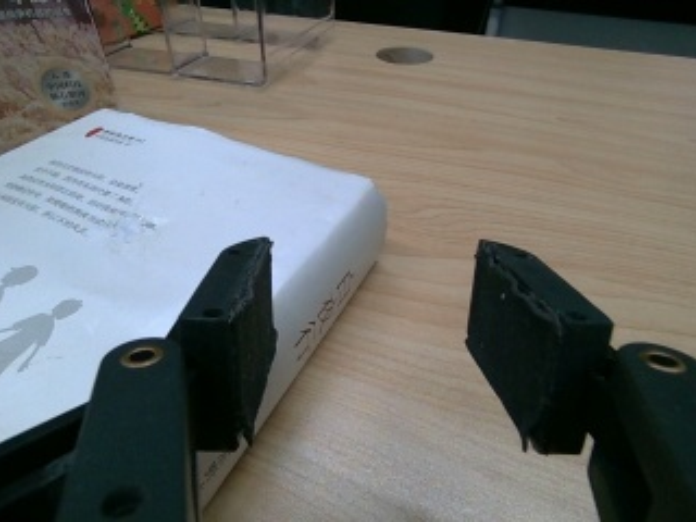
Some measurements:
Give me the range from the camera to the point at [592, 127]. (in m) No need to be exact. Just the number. 0.31
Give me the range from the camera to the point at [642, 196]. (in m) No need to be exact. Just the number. 0.24
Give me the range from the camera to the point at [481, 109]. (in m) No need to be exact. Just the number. 0.32
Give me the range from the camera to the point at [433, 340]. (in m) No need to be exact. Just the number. 0.17
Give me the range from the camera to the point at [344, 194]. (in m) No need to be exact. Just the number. 0.17
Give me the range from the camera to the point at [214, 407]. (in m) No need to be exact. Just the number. 0.07
